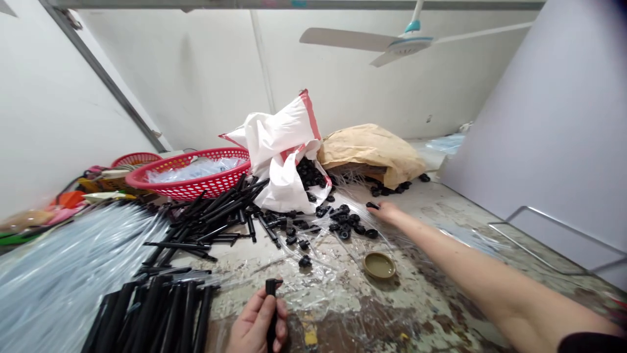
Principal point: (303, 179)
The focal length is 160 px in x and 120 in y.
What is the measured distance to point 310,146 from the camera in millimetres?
659

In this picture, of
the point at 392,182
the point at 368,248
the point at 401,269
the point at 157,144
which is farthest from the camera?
the point at 157,144

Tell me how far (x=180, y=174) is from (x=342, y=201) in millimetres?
636

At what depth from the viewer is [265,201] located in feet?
1.533

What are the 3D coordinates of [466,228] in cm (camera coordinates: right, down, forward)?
(42.9, 17.3, 41.1)

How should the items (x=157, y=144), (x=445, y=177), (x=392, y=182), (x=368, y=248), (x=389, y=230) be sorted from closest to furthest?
(x=368, y=248), (x=389, y=230), (x=392, y=182), (x=445, y=177), (x=157, y=144)

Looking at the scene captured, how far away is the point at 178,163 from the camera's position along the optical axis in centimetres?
72.5

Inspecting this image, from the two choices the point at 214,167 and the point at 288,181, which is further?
the point at 214,167

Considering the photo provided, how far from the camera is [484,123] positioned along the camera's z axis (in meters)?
0.462

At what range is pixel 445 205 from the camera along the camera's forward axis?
0.494 meters

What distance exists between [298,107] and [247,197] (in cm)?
41.5

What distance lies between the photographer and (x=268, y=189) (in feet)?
1.594

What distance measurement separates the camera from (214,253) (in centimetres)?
37.7

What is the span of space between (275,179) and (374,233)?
1.033 ft

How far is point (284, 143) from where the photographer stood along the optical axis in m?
0.510

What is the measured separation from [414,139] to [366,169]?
1050 mm

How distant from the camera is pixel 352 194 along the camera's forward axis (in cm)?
57.3

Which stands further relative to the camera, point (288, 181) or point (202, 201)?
point (202, 201)

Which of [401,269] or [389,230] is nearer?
[401,269]

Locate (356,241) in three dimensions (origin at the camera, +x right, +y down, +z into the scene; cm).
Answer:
(12.8, 20.7, 38.5)

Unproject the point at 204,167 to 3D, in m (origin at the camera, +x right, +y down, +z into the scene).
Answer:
(-0.441, -0.064, 0.684)

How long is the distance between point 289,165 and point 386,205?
0.953 ft

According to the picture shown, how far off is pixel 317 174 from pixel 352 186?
155 millimetres
